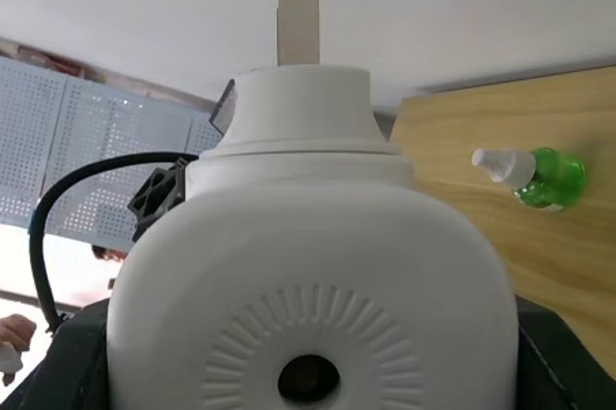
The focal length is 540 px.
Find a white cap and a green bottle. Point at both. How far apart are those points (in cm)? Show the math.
White cap: at (511, 168), depth ≈ 37.7 cm
Green bottle: at (544, 177), depth ≈ 38.3 cm
Offset in the image plane ≈ 2.8 cm
Depth offset = 38.3 - 37.7 = 0.6 cm
Total distance = √(offset in the image plane² + depth offset²) = √(2.8² + 0.6²) = 2.9 cm
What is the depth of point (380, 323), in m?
0.070
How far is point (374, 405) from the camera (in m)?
0.071
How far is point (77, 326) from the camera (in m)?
0.079
